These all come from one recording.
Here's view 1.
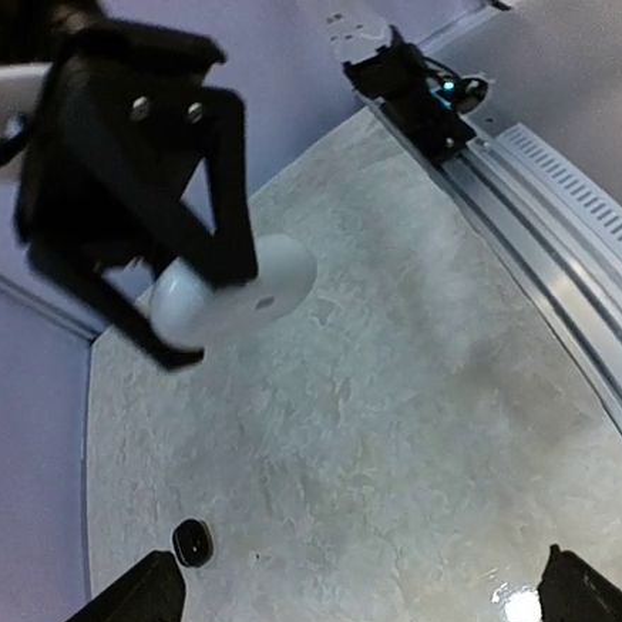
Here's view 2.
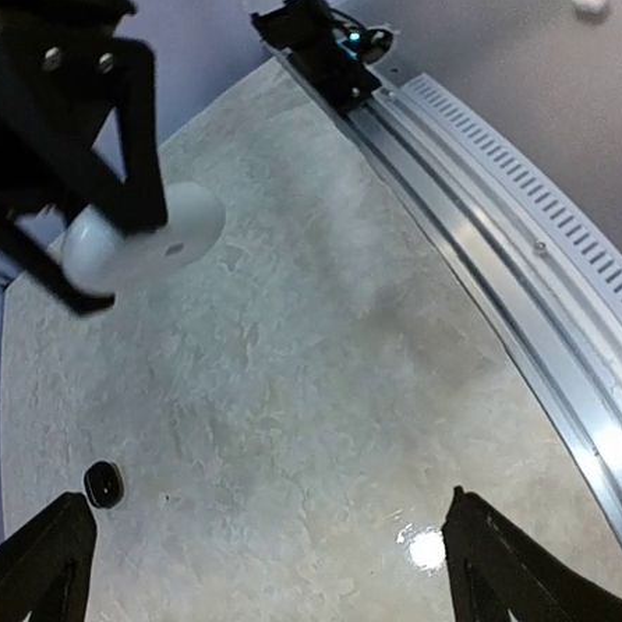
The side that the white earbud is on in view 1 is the left.
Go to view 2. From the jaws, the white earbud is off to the left as seen in the photo.
